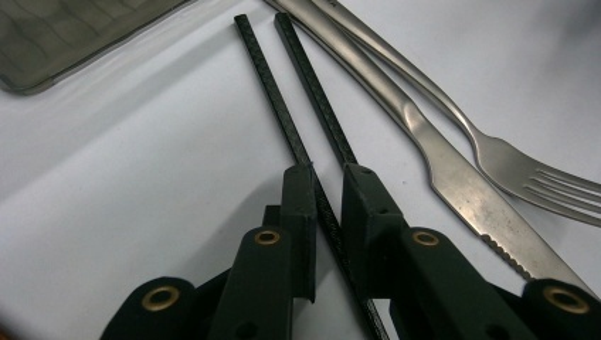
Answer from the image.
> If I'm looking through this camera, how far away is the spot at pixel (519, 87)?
About 15.7 cm
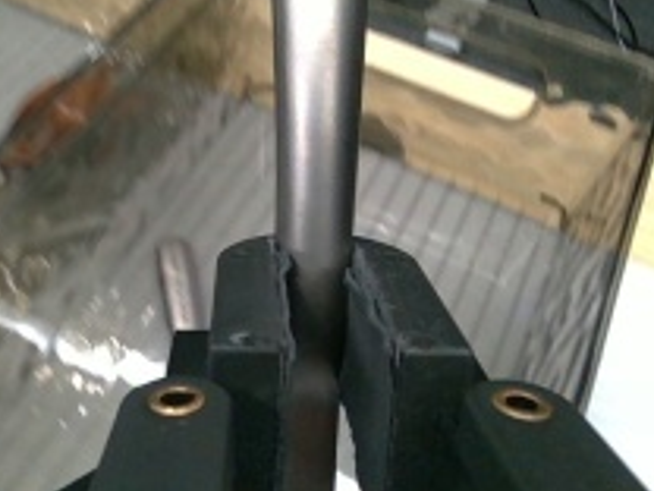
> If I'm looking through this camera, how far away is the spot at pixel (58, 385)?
About 22.5 cm
